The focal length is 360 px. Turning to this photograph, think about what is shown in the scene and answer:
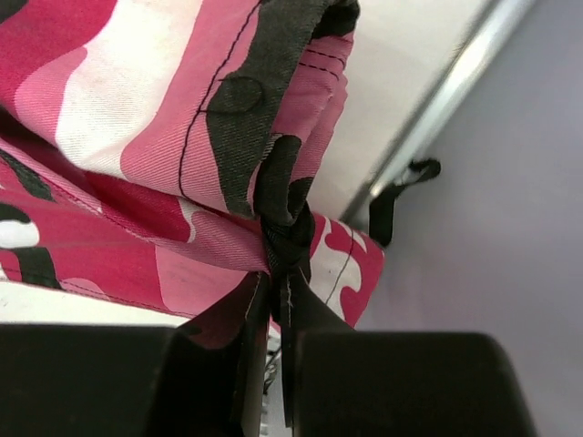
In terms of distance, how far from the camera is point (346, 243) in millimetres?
191

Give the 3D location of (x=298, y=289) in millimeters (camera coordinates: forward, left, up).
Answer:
(102, -2, -20)

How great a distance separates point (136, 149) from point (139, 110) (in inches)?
0.57

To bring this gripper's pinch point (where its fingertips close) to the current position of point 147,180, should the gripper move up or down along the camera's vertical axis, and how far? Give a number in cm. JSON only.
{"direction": "up", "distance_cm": 2.8}

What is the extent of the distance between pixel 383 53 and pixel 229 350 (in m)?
0.158

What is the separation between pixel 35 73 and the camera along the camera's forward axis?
0.111 metres

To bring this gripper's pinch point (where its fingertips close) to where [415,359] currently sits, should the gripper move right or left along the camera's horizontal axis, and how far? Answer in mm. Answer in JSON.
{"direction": "right", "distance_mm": 17}

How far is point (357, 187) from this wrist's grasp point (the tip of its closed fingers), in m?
0.078

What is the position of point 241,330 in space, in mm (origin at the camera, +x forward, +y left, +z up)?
(72, 10, -23)

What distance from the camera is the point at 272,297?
0.103 m

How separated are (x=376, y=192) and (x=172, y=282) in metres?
0.125

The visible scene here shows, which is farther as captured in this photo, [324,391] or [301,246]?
[301,246]

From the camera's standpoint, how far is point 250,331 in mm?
72

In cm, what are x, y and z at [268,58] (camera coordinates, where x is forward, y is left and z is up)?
(9.5, 0.7, 4.3)

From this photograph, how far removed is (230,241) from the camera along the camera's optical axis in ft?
0.398

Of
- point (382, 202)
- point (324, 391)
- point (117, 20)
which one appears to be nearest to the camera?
point (324, 391)

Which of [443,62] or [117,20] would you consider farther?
[443,62]

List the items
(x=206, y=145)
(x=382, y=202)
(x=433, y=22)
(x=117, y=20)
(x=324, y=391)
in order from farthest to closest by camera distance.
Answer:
(x=382, y=202) → (x=433, y=22) → (x=117, y=20) → (x=206, y=145) → (x=324, y=391)

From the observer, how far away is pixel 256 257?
12.3 cm

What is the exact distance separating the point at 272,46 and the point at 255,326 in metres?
0.073

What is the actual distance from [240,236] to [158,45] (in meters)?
0.068

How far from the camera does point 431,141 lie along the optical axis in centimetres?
20.2

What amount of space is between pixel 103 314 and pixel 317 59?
0.231 metres

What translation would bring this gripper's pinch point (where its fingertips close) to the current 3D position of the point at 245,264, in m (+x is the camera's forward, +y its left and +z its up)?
(-0.025, 0.010, 0.001)

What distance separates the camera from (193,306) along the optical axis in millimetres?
161

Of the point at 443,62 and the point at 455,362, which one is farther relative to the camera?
the point at 443,62

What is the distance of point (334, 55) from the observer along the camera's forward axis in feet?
0.368
